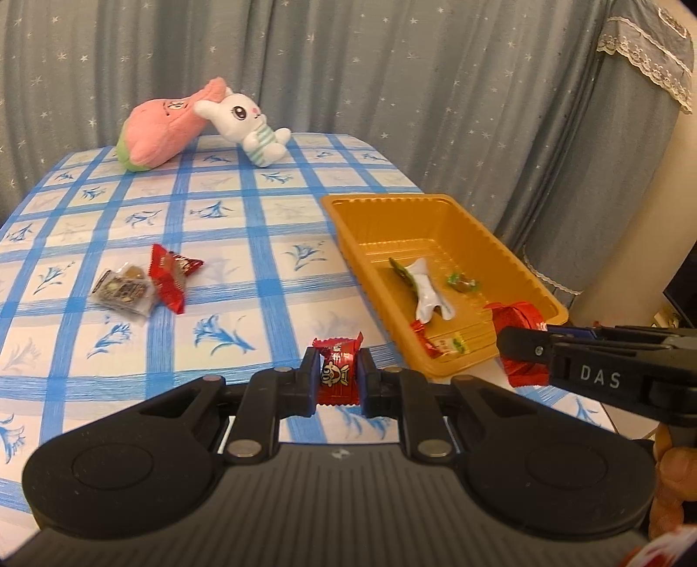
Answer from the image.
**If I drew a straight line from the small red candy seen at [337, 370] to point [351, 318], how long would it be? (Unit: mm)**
Looks like 212mm.

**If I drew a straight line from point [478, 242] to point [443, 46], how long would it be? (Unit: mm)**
Looks like 715mm.

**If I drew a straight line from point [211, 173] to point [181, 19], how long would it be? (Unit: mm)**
Looks like 491mm.

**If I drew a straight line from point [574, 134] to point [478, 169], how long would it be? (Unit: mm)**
Looks like 466mm.

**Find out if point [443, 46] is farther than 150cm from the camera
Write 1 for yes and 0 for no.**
0

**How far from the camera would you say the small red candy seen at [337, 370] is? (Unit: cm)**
About 13.9cm.

